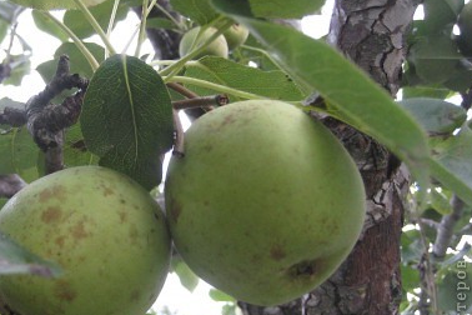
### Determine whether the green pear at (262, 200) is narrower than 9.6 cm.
Yes.

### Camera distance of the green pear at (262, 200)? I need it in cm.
Approximately 30.6 cm.

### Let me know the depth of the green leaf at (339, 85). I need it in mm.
Approximately 273 mm.

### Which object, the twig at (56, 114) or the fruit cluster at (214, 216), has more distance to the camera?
The twig.

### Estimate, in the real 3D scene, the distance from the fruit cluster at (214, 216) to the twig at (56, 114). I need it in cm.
Approximately 8.2 cm.

